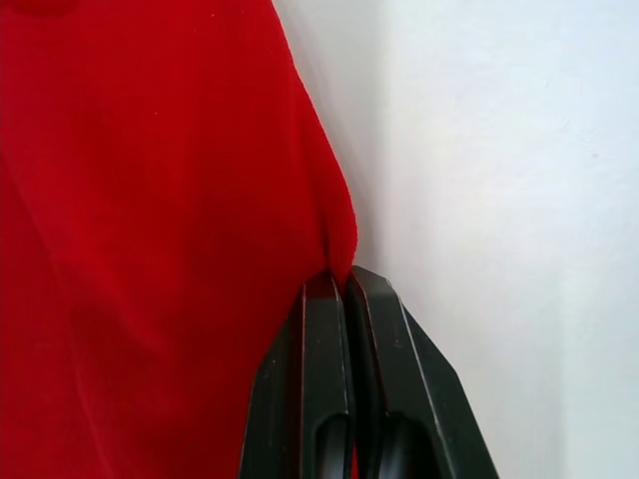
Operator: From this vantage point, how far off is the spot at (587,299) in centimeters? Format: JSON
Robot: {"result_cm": 9.4}
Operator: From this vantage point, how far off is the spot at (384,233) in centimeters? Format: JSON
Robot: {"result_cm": 9.9}
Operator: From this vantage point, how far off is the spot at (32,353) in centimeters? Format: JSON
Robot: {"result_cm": 10.0}
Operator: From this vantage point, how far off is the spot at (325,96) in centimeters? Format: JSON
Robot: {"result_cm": 10.0}
